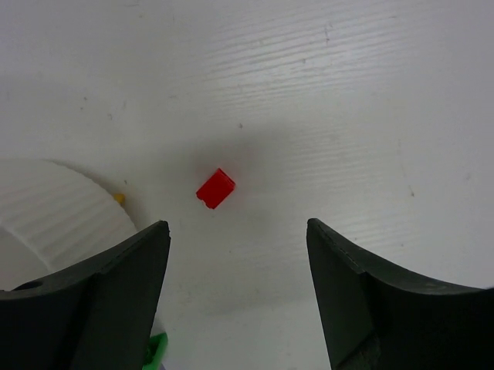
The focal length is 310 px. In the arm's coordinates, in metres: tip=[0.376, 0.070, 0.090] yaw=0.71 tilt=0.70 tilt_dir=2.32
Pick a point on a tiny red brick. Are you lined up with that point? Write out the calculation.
Tiny red brick: at (215, 188)
Going straight down, the gripper lands at: (243, 200)
Gap right in the picture ≈ -0.018 m
Gap up in the picture ≈ 0.010 m
Picture right, in the arm's axes = (cos(yaw), sin(yaw)) = (cos(0.71), sin(0.71)) = (0.758, 0.652)
Picture up, in the arm's axes = (-sin(yaw), cos(yaw)) = (-0.652, 0.758)
Move = gap right * picture right + gap up * picture up = -0.018 * (0.758, 0.652) + 0.010 * (-0.652, 0.758) = (-0.020, -0.004) m
New position = tip + move = (0.376, 0.070) + (-0.020, -0.004) = (0.356, 0.066) m
Distance to move = sqrt((-0.020)^2 + (-0.004)^2) = 0.02040 m
Lined up (within 0.02 m)? 0.02040 >= 0.02, so no
